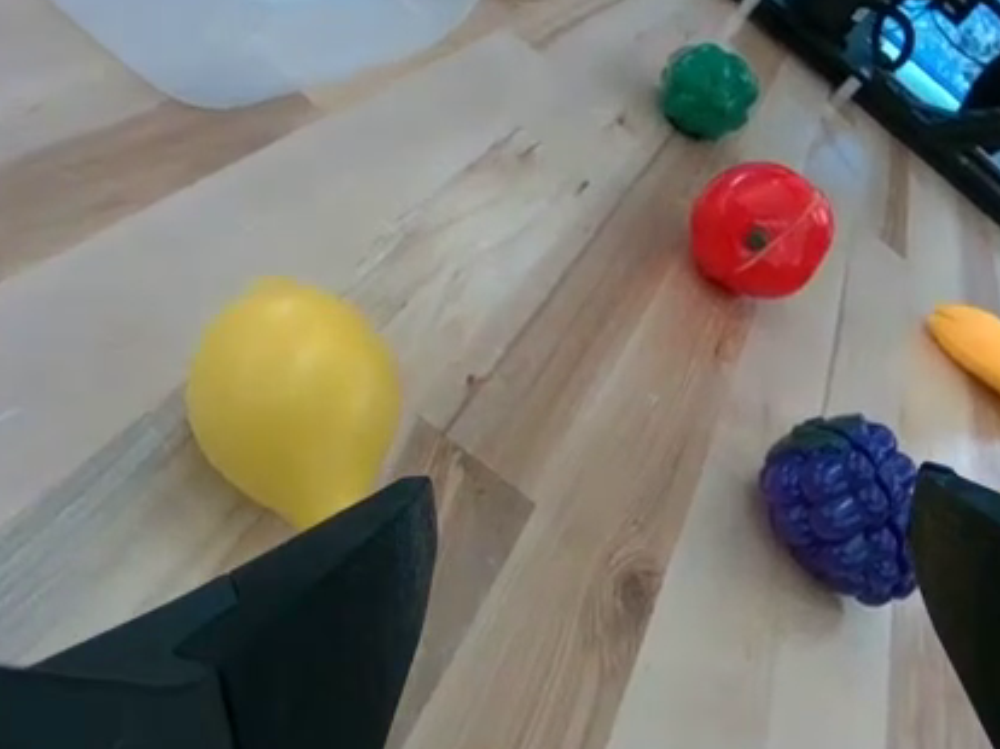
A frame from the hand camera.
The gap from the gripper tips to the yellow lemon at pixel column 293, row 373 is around 85 millimeters.
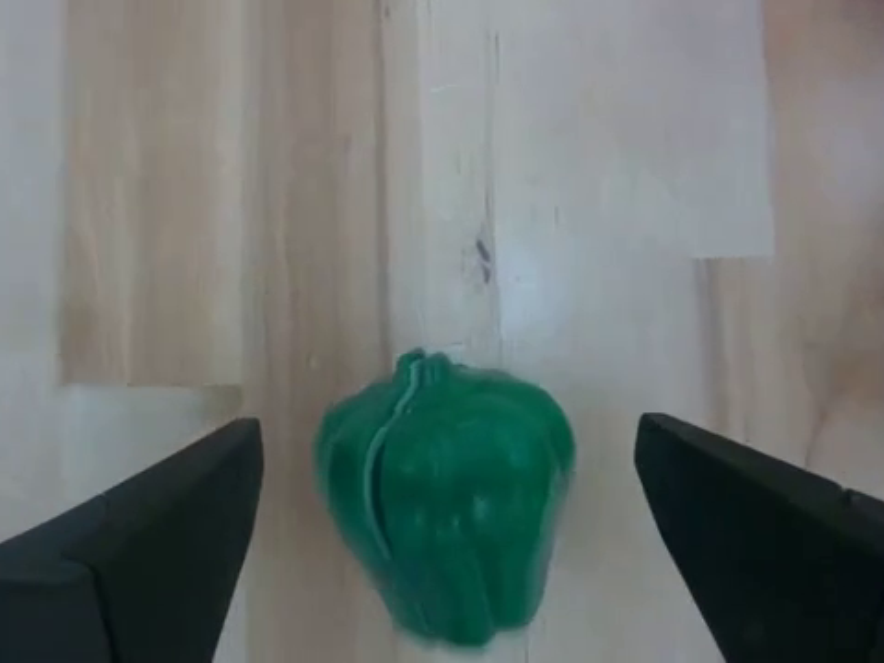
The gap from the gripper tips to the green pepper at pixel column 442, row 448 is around 5 millimeters.
